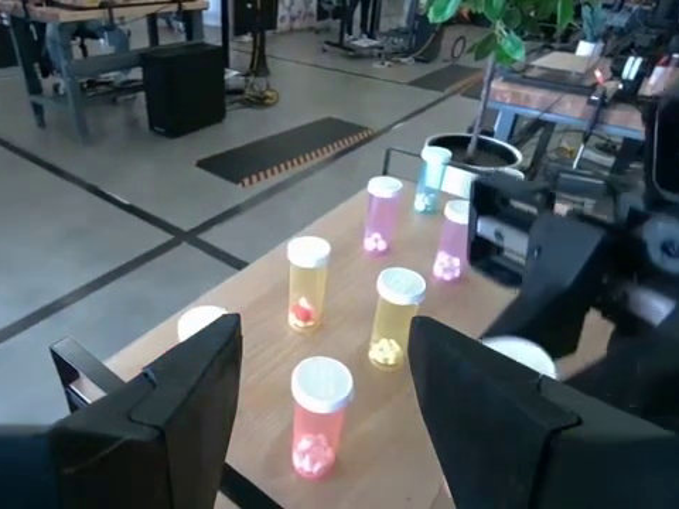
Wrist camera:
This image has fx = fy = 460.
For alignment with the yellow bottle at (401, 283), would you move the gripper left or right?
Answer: right
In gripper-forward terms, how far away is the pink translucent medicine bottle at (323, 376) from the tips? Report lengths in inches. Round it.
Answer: about 3 in
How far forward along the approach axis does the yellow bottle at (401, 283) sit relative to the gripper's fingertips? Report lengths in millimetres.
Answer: about 140 mm
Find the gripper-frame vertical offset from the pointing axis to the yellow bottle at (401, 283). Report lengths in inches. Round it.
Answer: down: 2 in
